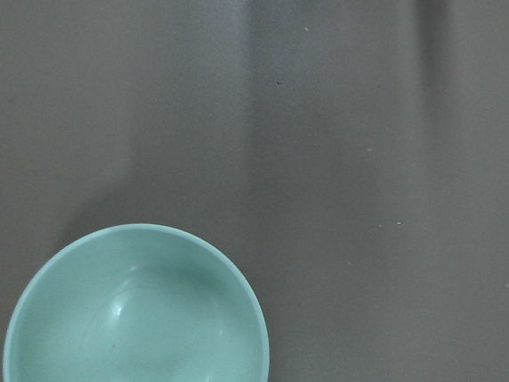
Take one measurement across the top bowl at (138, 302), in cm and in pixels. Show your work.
Actual span ≈ 12.1 cm
Edge pixels: (18, 303), (257, 303)
Span in the image = 257 − 18 = 239 px
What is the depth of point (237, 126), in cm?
28.2
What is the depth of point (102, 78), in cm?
28.3
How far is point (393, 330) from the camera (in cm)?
26.9
